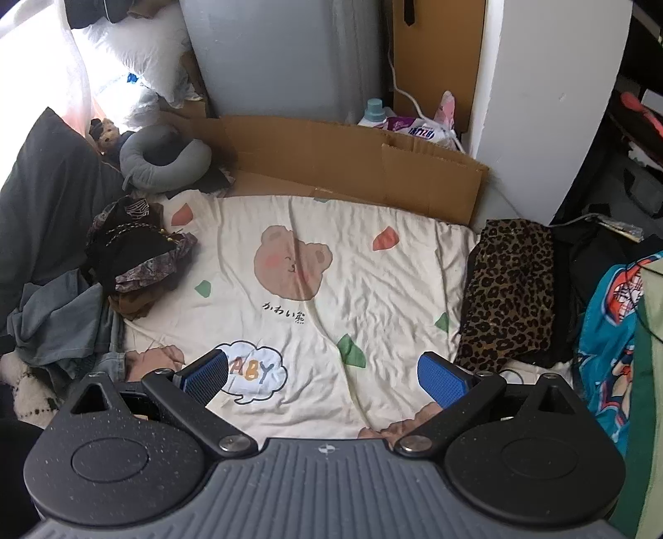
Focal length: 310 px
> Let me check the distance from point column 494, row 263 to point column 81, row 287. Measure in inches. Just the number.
40.0
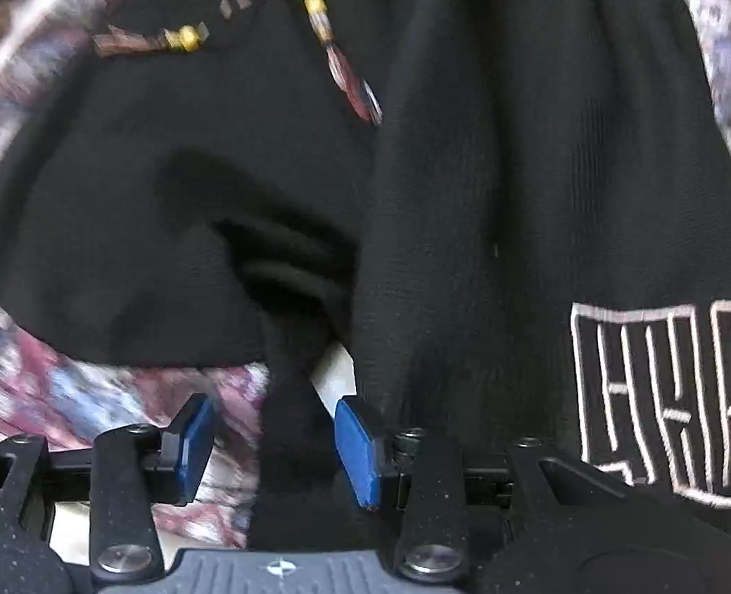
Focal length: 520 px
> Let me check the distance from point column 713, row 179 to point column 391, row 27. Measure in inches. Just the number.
6.9
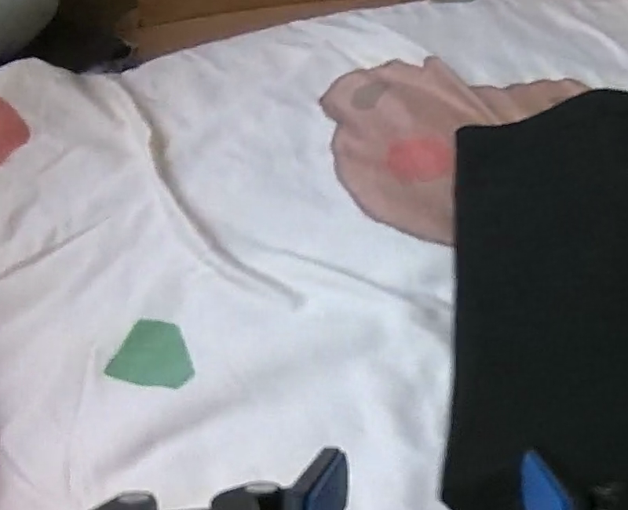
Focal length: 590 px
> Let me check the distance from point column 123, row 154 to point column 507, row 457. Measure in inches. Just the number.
11.6
